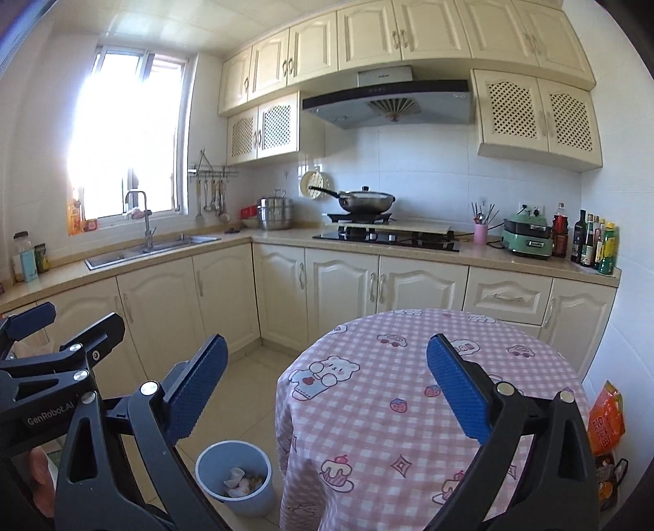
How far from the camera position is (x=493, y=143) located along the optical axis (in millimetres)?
951

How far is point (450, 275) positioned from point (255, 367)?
1264mm

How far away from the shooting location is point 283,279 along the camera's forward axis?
147.7 cm

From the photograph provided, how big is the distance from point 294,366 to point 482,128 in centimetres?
132.9

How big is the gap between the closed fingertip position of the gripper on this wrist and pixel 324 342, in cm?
40.9

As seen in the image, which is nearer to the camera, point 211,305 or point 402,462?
point 402,462

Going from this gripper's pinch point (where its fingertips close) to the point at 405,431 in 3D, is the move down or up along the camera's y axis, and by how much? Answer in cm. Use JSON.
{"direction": "down", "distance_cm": 18.7}

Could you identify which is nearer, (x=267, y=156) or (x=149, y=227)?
(x=149, y=227)

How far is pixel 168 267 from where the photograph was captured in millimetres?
1055

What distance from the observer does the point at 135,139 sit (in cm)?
122.7

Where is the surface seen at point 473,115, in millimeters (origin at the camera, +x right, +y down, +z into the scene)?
(863, -880, 1099)

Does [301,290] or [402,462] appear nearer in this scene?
[402,462]

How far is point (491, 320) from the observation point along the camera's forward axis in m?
0.554

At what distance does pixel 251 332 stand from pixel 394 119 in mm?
1658

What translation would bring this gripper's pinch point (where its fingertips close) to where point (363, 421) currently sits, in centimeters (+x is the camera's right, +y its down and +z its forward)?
(5.1, 18.2, 17.4)

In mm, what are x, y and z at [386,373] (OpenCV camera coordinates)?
(107, 191, 409)

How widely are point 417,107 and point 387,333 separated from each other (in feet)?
4.060

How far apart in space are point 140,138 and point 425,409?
2.075 metres

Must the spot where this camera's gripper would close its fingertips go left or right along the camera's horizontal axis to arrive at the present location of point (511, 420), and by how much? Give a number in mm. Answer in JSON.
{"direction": "right", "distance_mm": 58}

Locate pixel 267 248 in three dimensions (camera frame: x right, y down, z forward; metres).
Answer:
(-0.352, -0.106, 1.485)

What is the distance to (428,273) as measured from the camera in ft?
3.405

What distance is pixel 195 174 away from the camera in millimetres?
1671

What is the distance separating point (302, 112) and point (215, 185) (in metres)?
0.910

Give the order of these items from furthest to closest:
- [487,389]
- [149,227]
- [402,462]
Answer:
[149,227] > [402,462] > [487,389]

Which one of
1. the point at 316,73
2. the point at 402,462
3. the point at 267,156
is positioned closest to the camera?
the point at 402,462

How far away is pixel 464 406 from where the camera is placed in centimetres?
7.6

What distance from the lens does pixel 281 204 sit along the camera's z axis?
1.802 metres
